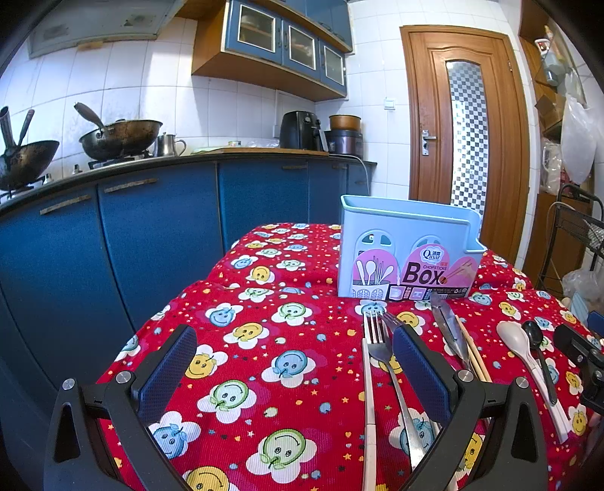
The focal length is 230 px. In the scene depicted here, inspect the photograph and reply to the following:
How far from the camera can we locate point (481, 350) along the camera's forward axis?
0.515 ft

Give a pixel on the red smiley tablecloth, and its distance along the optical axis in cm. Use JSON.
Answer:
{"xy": [264, 340], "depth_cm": 20.1}

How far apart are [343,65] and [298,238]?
5.657ft

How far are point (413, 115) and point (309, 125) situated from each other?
0.747 meters

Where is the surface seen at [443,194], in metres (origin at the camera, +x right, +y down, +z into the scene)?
(0.981, -0.429, 1.298)

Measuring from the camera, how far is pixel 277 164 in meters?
0.863

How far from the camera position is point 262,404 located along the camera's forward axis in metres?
0.138

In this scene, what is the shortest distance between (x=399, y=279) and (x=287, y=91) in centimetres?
166.5

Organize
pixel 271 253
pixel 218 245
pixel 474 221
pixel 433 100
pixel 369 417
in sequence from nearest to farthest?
pixel 369 417
pixel 474 221
pixel 271 253
pixel 218 245
pixel 433 100

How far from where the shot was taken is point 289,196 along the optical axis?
3.173 ft

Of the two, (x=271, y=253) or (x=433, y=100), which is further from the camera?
(x=433, y=100)

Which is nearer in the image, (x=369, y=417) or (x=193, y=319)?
(x=369, y=417)

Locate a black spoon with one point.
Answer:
[534,336]

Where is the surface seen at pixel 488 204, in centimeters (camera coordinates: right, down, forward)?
(124.3, -35.2, 110.1)

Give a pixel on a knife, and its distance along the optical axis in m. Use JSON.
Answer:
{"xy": [447, 328], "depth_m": 0.193}

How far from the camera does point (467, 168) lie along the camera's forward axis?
3.712 feet

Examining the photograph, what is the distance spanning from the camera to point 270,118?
1352mm

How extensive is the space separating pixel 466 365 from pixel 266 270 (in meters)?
0.281

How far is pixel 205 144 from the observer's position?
1.088 meters

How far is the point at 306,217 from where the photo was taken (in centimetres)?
109.9
